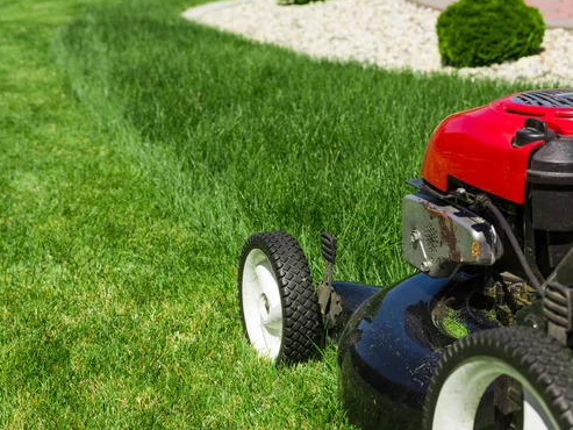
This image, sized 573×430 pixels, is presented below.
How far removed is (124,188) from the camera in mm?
4497

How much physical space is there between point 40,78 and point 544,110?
23.7 feet

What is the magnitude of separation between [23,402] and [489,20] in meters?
5.66

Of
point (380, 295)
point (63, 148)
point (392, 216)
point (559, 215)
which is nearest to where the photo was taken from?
point (559, 215)

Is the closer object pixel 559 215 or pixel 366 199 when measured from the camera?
pixel 559 215

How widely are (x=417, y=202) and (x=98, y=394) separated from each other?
1.05 meters

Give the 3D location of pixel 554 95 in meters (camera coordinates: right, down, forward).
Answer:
(0.63, -0.28, 1.99)

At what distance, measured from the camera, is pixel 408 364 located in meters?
1.95

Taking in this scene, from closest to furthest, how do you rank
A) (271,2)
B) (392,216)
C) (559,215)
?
(559,215)
(392,216)
(271,2)

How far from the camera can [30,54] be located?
10033 mm

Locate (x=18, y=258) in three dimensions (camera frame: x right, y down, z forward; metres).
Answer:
(-1.13, 0.18, 3.57)

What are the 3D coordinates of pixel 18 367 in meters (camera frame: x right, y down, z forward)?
(-0.82, 0.47, 2.58)

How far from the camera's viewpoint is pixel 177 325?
2850mm

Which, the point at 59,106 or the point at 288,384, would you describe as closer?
the point at 288,384

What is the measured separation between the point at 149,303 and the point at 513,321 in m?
1.46

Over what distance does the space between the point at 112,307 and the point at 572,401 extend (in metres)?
2.02

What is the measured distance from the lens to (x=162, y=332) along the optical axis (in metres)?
2.78

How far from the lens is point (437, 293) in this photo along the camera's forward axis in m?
2.17

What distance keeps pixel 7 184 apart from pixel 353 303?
2892 millimetres

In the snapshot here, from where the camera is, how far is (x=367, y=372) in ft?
6.64

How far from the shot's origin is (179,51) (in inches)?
312

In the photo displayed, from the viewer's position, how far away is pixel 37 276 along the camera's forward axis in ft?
11.0

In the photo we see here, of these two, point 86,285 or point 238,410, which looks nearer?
point 238,410
